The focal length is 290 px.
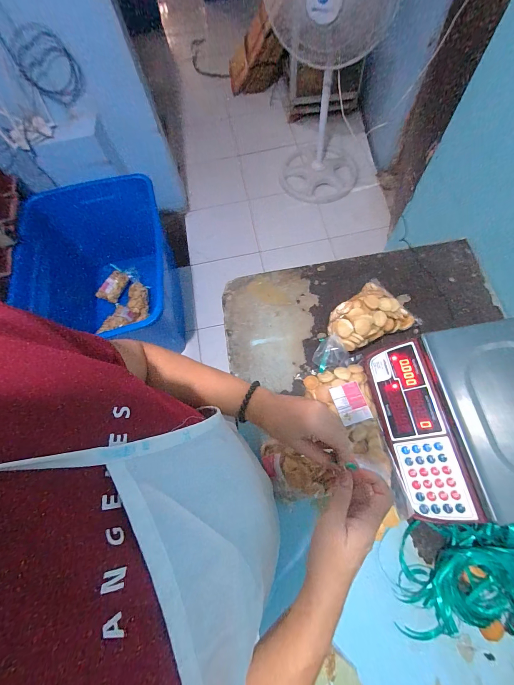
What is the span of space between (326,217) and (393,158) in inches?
22.39

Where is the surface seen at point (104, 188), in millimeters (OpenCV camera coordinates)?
(-705, -721, 1339)

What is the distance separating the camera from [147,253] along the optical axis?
156.6cm

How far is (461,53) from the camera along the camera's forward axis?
1295mm

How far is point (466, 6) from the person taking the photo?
1150mm

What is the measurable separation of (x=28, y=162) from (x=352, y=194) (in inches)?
65.98

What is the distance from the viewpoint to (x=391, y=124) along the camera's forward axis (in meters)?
1.703

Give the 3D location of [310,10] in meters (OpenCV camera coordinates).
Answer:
(0.203, -1.254, 1.054)

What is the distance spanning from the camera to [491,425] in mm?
470

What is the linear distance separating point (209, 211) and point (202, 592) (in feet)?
6.309

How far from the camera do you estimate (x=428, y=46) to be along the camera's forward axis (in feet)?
4.463

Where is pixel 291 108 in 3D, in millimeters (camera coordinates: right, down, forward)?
(241, -1612, 1939)

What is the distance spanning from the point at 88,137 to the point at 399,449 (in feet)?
5.255

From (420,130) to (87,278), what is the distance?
2030 millimetres

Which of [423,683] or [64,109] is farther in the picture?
[64,109]

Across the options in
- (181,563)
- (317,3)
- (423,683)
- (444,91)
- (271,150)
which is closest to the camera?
(181,563)

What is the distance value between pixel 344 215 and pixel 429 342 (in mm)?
1436

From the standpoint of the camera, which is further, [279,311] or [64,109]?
[64,109]

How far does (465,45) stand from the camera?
126.6cm

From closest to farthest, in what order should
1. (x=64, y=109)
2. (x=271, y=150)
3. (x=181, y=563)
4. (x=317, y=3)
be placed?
(x=181, y=563)
(x=317, y=3)
(x=64, y=109)
(x=271, y=150)

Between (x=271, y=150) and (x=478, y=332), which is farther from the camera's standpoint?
(x=271, y=150)

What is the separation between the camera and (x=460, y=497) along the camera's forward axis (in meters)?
0.446

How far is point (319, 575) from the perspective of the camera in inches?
11.53
